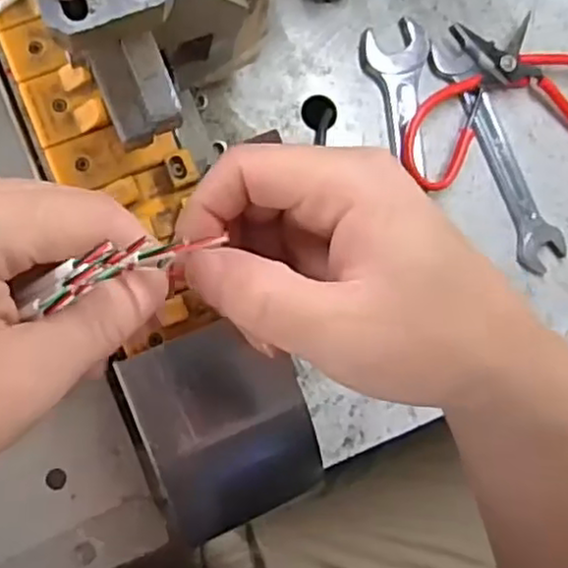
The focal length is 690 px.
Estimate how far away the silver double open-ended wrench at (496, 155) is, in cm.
42.9
